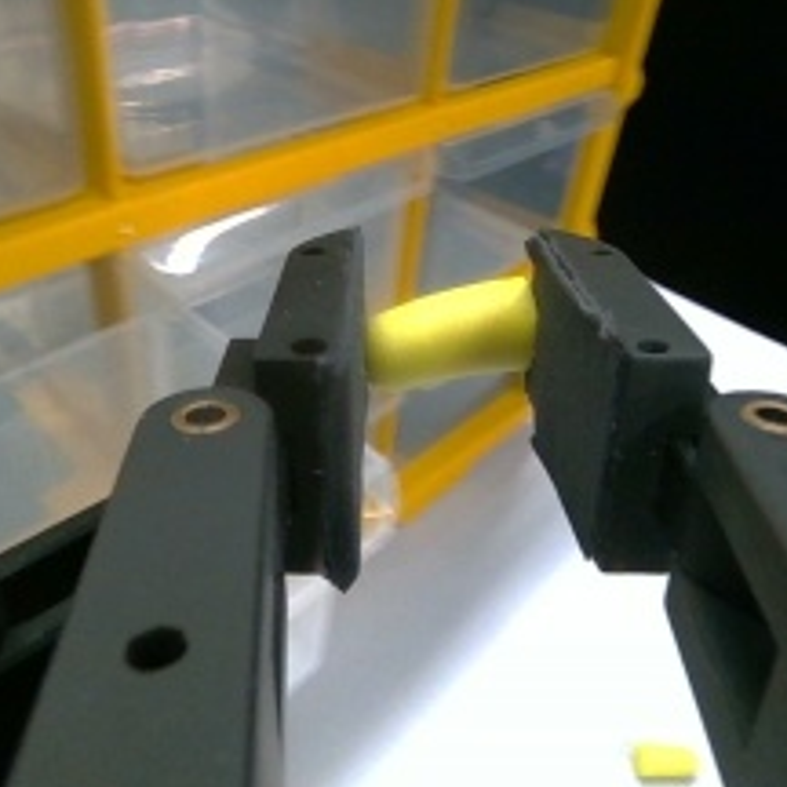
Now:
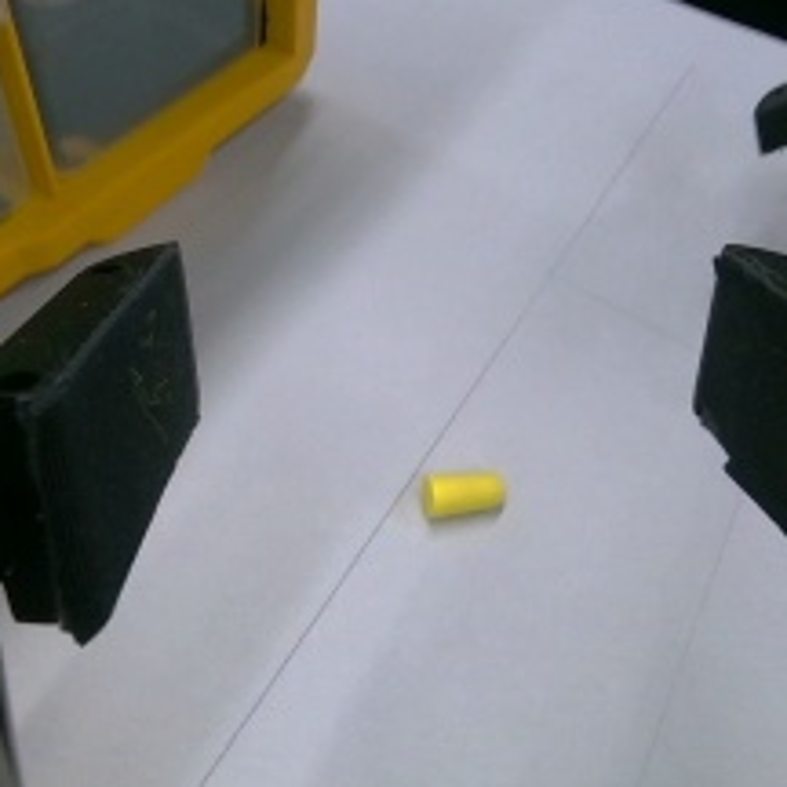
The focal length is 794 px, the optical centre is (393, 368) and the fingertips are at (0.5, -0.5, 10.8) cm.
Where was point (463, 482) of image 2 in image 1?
[666, 755]
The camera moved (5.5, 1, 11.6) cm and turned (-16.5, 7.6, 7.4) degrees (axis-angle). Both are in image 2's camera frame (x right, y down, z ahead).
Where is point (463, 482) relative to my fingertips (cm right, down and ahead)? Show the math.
Match in image 1: (666, 755)
Lens distortion: small
Without the rotation = (666, 755) rotated by (16.5, -7.6, -7.4) degrees = (563, 466)
Disparity in x = 563 - 463 = 100 px
Pixels from centre = 563 - 393 = 170 px
Depth = (focal length * move right - pixels from centre * move ahead) / disparity = (794 * 5.5 - 170 * 11.6) / 100 = (4367 - 1972) / 100 = 2395 / 100 = 23.9 cm
Right of the camera = (x - centre x) * depth / focal length = (463 - 393) * 23.9 / 794 = 2.1 cm
Down from the camera = (y - centre y) * depth / focal length = (482 - 368) * 23.9 / 794 = 3.4 cm
Offset = (right, down, depth) - fingertips = (2.1, 3.4, 23.9) - (0.5, -0.5, 10.8) = (1.6, 3.9, 13.1) cm
Is that point where the fingertips would close? no
